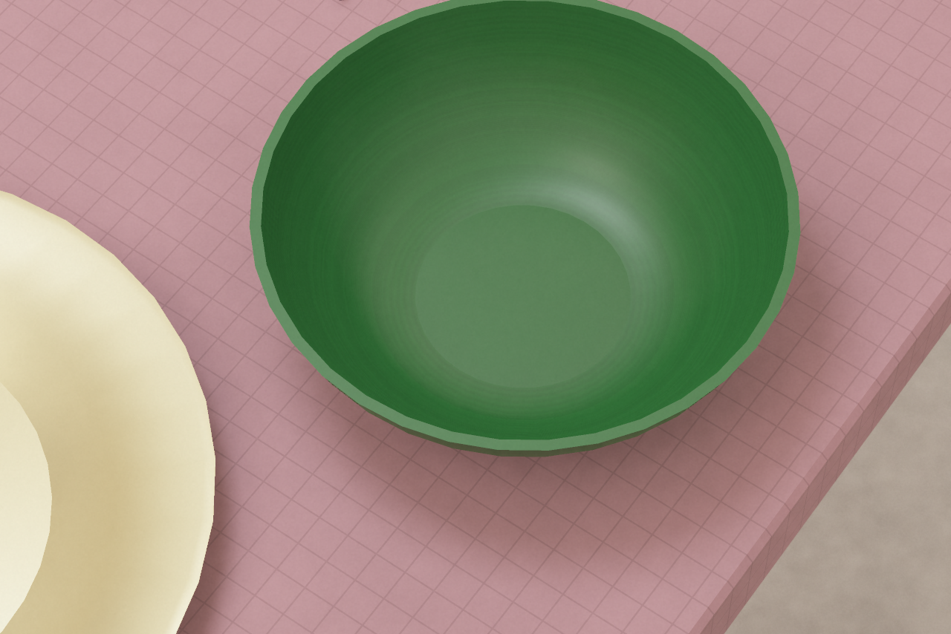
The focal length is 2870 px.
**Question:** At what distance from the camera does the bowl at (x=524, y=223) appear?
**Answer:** About 79.9 cm.

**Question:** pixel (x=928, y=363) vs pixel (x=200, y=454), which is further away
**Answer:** Pixel (x=928, y=363).

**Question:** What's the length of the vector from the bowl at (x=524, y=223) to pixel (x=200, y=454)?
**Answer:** About 11.7 cm.

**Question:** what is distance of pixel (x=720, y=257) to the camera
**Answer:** About 77.7 cm.

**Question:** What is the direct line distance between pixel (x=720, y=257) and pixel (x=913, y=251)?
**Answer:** About 6.0 cm.

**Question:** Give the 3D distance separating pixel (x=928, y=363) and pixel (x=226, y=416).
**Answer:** About 111.4 cm.

